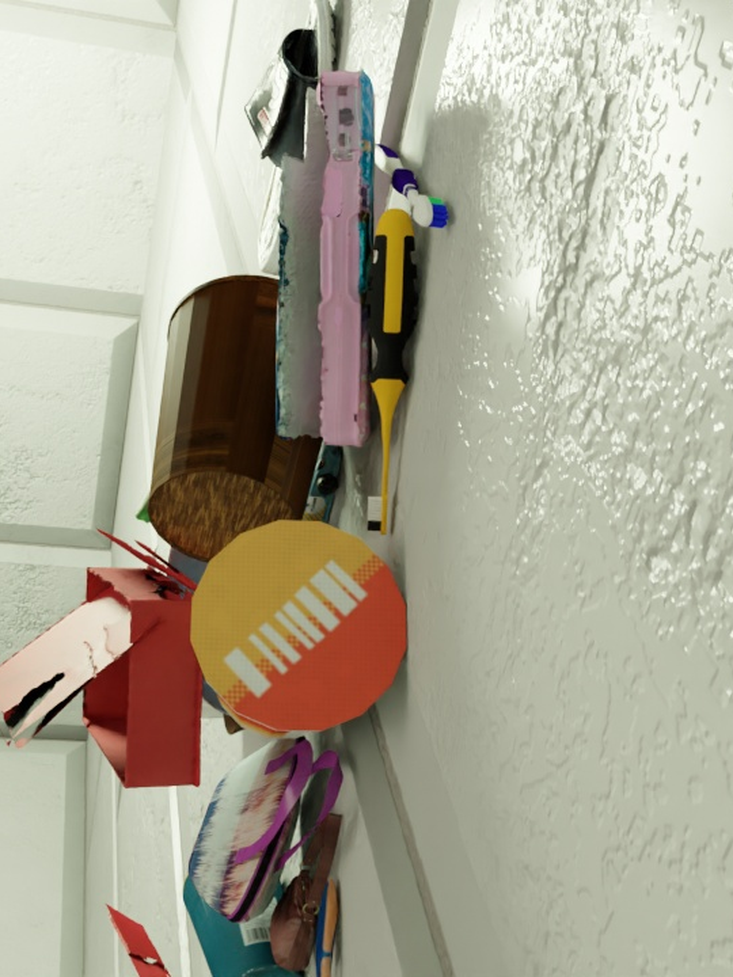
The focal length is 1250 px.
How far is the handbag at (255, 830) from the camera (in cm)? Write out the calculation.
Opposite edges: (312, 743), (203, 902)
Real span across the line of sight ≈ 13.2 cm
Span in pixels = √((312 − 203)² + (902 − 743)²) = 193 px
Distance = focal length × real span ÷ span in pixels = 1250 × 13.2 ÷ 193 = 85.5 cm
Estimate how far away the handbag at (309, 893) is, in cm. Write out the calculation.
Opposite edges: (330, 813), (292, 971)
Real span across the line of sight ≈ 11.1 cm
Span in pixels = √((330 − 292)² + (971 − 813)²) = 163 px
Distance = focal length × real span ÷ span in pixels = 1250 × 11.1 ÷ 163 = 85.1 cm
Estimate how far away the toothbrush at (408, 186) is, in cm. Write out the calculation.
Opposite edges: (376, 151), (447, 225)
Real span across the line of sight ≈ 6.4 cm
Span in pixels = √((447 − 376)² + (225 − 151)²) = 103 px
Distance = focal length × real span ÷ span in pixels = 1250 × 6.4 ÷ 103 = 77.7 cm
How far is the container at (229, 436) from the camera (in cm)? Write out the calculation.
Opposite edges: (249, 275), (208, 561)
Real span across the line of sight ≈ 20.0 cm
Span in pixels = √((249 − 208)² + (561 − 275)²) = 289 px
Distance = focal length × real span ÷ span in pixels = 1250 × 20.0 ÷ 289 = 86.5 cm
